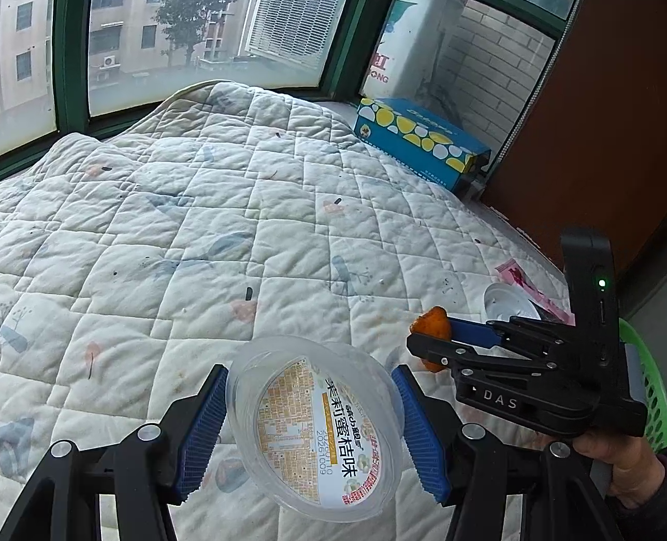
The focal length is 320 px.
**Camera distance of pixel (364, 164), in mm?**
471 mm

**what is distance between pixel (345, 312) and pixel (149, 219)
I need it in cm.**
21.0 cm

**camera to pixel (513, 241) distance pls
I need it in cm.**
48.6 cm

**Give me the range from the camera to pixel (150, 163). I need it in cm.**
33.5 cm

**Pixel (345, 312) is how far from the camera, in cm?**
27.0 cm

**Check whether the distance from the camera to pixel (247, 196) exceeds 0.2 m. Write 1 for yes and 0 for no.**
1

